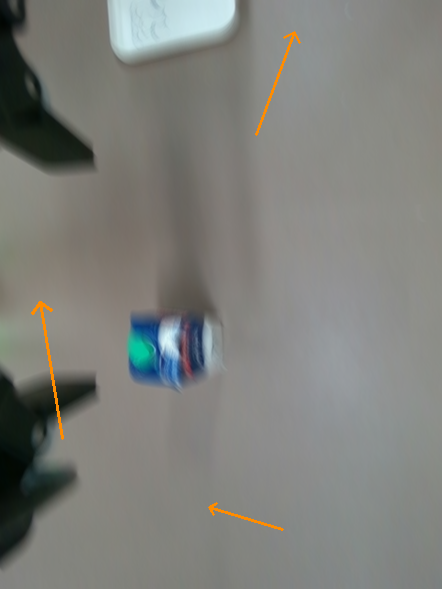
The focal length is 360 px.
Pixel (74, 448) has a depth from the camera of 0.632 m.
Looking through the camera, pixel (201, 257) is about 0.585 m away.
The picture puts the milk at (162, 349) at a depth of 0.382 m.
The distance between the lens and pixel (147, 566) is 0.597 m.
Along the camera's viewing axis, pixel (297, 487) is 0.544 m out.
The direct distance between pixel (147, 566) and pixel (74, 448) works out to 0.234 m.
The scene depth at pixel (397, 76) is 0.521 m.
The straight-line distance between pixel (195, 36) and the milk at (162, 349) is 0.528 m.
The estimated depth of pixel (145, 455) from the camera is 0.601 m.
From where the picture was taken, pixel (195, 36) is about 0.584 m away.
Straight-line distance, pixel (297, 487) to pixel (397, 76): 0.635 m.
